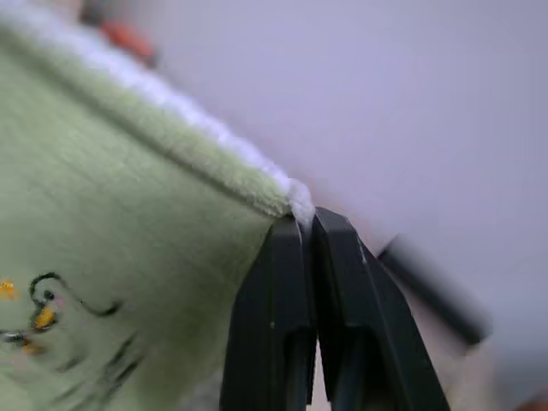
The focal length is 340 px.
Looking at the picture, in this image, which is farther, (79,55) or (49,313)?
(49,313)

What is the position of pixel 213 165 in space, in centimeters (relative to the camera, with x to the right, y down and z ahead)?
(-1.5, -1.1, 9.0)

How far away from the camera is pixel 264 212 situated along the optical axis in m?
0.090

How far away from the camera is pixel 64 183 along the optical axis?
0.363ft

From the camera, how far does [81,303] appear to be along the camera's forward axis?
112 millimetres

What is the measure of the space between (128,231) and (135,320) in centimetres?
2.8

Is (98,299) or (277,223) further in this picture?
(98,299)

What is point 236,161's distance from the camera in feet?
0.299

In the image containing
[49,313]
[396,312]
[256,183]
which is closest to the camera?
[396,312]

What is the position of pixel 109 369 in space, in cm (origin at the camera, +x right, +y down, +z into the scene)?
(-5.5, 5.6, 11.5)

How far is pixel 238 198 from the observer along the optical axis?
9.0cm

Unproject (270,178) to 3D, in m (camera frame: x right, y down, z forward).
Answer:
(0.000, -0.007, 0.089)

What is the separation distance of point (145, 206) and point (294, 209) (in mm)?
47

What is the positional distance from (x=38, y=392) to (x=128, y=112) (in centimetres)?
11.3

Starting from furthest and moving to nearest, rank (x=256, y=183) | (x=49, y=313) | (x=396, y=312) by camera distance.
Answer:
(x=49, y=313) > (x=256, y=183) > (x=396, y=312)

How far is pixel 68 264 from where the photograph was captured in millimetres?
116

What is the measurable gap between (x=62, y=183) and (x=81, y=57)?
0.047m

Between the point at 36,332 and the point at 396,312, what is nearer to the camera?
the point at 396,312

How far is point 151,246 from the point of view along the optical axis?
0.324ft

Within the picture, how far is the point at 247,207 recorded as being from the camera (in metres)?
0.090

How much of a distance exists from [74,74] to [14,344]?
107 mm

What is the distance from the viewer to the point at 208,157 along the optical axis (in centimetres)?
9.0

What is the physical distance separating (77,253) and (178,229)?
4.1 cm
